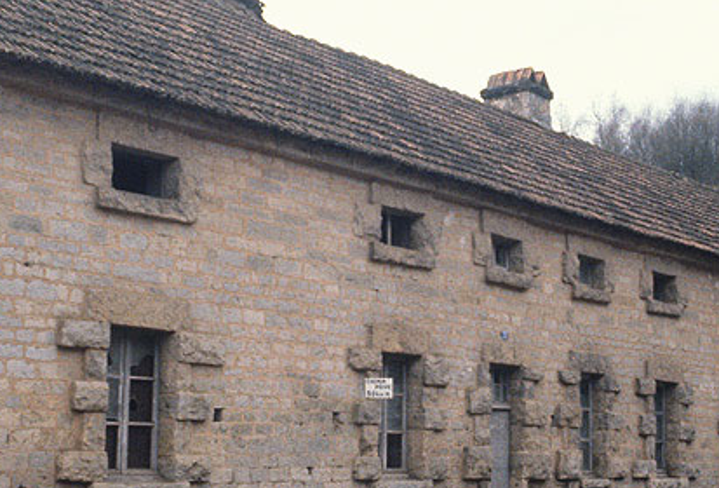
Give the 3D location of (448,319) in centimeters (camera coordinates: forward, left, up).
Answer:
(1582, -120, -103)

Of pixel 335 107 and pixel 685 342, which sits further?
pixel 685 342

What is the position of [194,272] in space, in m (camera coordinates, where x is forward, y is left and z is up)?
(12.50, 1.79, -0.31)

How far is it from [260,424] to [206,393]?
0.93 m

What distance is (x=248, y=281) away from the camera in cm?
1312

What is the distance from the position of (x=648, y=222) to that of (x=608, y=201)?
3.08 feet

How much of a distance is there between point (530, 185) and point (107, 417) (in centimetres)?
839

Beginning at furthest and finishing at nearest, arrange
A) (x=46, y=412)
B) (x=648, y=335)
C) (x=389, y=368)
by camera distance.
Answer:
1. (x=648, y=335)
2. (x=389, y=368)
3. (x=46, y=412)

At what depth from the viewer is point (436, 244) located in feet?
51.7

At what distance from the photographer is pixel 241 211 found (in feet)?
43.1

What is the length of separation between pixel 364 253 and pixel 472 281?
90.2 inches

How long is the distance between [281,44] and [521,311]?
5.20 metres

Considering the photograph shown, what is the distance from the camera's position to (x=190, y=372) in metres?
12.2

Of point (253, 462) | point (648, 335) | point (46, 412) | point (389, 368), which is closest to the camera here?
point (46, 412)

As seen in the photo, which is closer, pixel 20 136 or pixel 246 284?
pixel 20 136

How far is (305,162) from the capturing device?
552 inches

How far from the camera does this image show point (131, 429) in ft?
39.1

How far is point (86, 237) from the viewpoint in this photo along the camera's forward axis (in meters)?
11.5

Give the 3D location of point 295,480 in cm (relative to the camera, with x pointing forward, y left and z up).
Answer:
(1332, 74, -272)

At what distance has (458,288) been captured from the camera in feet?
52.7

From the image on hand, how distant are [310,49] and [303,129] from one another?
3.75 m

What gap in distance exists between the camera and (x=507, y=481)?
55.6ft

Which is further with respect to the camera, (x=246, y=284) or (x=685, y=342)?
(x=685, y=342)
